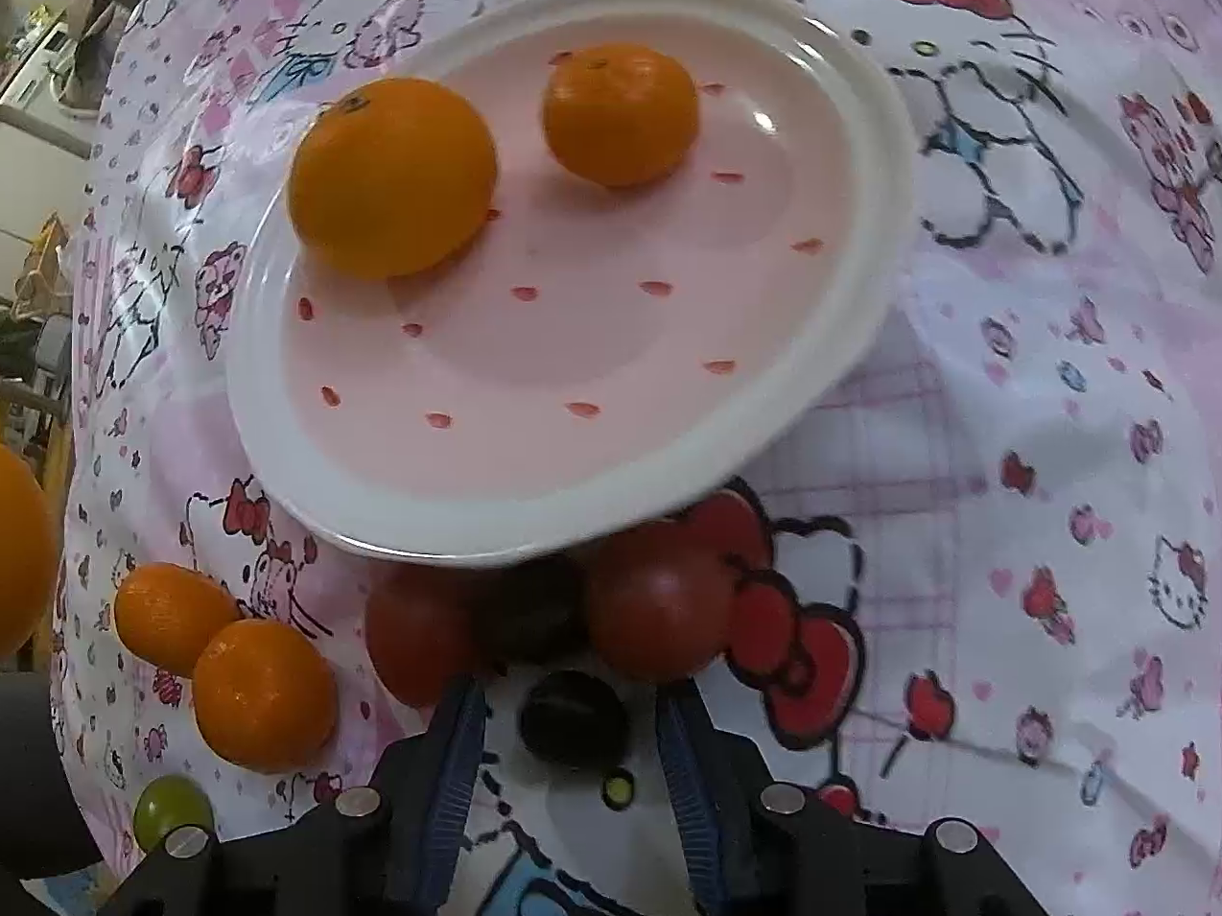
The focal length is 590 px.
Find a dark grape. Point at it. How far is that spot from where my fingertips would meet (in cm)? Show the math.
Where the fingertips would meet: pixel (574, 705), depth ≈ 12.9 cm
Dark grape: pixel (573, 719), depth ≈ 11.6 cm
Ahead = object depth - fingertip depth = 11.6 - 12.9 = -1.3 cm
Right of the fingertips ≈ 0.0 cm
Down from the fingertips ≈ -0.1 cm
Distance = sqrt(ahead^2 + right^2 + down^2) = sqrt((-1.3)^2 + 0.0^2 + (-0.1)^2) = 1.3 cm
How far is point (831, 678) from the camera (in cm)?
10.7
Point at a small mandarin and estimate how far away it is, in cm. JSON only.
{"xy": [621, 115], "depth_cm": 11.6}
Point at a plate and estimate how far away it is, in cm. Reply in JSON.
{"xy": [556, 499], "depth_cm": 11.0}
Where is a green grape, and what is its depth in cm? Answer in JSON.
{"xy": [173, 810], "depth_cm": 15.0}
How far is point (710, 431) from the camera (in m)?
0.101
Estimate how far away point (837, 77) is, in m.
0.101
